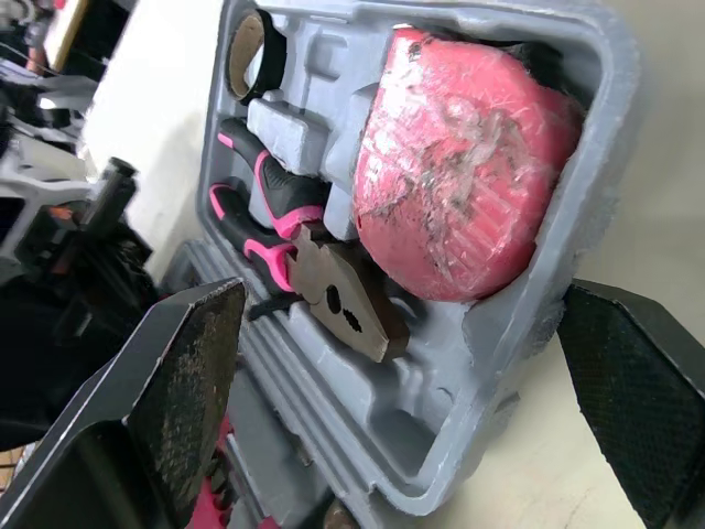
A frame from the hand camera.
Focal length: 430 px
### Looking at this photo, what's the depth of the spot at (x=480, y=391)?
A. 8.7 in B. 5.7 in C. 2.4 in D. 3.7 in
D. 3.7 in

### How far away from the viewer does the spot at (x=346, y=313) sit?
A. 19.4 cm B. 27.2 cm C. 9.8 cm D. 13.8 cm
D. 13.8 cm

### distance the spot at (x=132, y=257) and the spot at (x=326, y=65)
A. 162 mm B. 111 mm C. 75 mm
A. 162 mm

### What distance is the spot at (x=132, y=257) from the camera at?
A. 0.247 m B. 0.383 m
A. 0.247 m

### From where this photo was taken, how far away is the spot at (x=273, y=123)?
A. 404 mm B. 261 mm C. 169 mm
C. 169 mm

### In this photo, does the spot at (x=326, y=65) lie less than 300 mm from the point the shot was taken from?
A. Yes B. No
A. Yes

